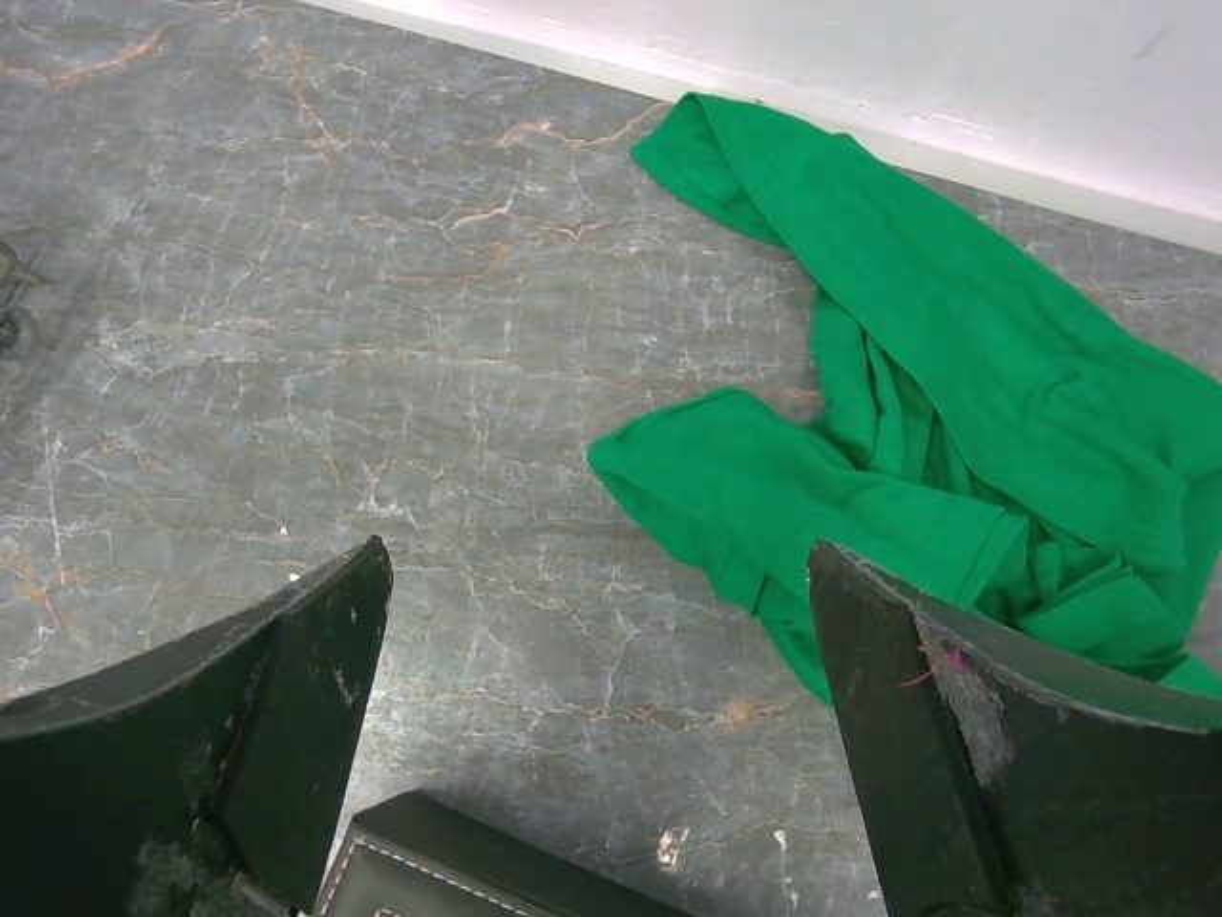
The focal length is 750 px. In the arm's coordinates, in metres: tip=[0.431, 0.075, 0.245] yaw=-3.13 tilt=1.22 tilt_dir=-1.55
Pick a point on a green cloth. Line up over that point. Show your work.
Green cloth: at (1012, 453)
Where the gripper would land: (613, 665)
Gap right in the image ≈ 0.200 m
Gap up in the image ≈ 0.097 m
Image right, in the arm's axes = (cos(yaw), sin(yaw)) = (cos(-3.13), sin(-3.13)) = (-1.000, -0.012)
Image up, in the arm's axes = (-sin(yaw), cos(yaw)) = (0.012, -1.000)
Move = gap right * image right + gap up * image up = 0.200 * (-1.000, -0.012) + 0.097 * (0.012, -1.000) = (-0.199, -0.099) m
Target = tip + move = (0.431, 0.075) + (-0.199, -0.099) = (0.232, -0.024) m
Length of the move = sqrt((-0.199)^2 + (-0.099)^2) = 0.222 m
Lined up to begin with (within 0.02 m)? 0.222 >= 0.02, so no
